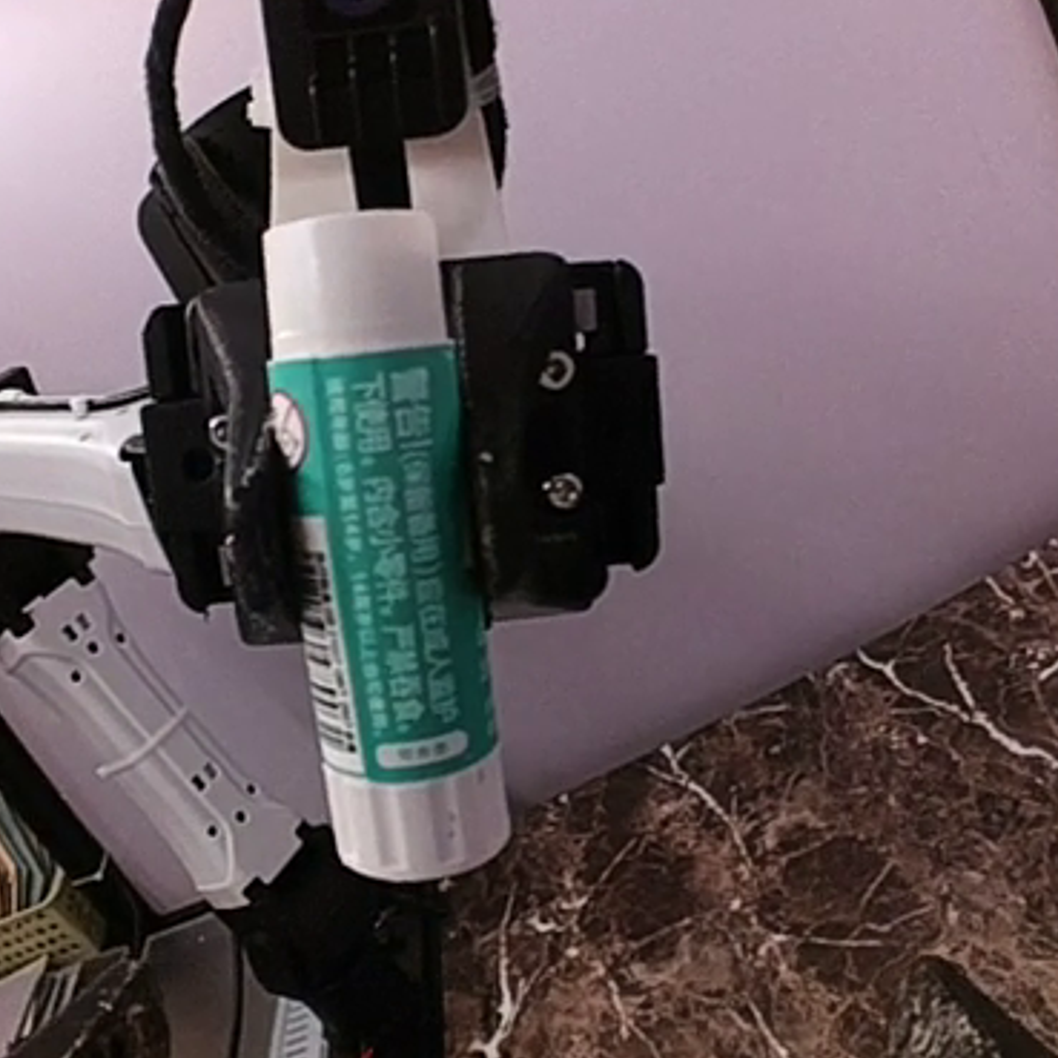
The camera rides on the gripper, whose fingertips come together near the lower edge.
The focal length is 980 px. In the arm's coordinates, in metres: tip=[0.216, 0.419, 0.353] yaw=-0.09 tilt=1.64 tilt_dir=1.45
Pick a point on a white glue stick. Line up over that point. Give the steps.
White glue stick: at (362, 354)
Spot straight below the gripper: below the picture
Gap right in the picture ≈ 0.008 m
Gap up in the picture ≈ 0.038 m
Picture right, in the arm's axes = (cos(yaw), sin(yaw)) = (cos(-0.09), sin(-0.09)) = (0.996, -0.090)
Picture up, in the arm's axes = (-sin(yaw), cos(yaw)) = (0.090, 0.996)
Move = gap right × picture right + gap up × picture up = 0.008 × (0.996, -0.090) + 0.038 × (0.090, 0.996) = (0.011, 0.037) m
New position = tip + move = (0.216, 0.419) + (0.011, 0.037) = (0.227, 0.456) m
Length of the move = √(0.011² + 0.037²) = 0.039 m
Already lined up (within 0.02 m)? 0.039 ≥ 0.02, so no
